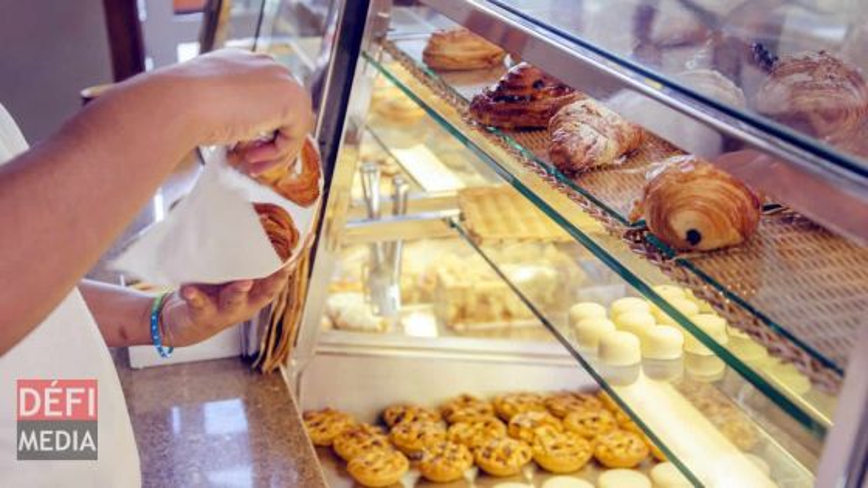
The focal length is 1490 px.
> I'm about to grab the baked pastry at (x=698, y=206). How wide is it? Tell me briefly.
Around 0.10 meters, I'd say.
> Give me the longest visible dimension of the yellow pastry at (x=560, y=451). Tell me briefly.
0.07 meters, roughly.
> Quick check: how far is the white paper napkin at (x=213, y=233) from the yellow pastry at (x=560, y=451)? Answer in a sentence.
My estimate is 0.65 meters.
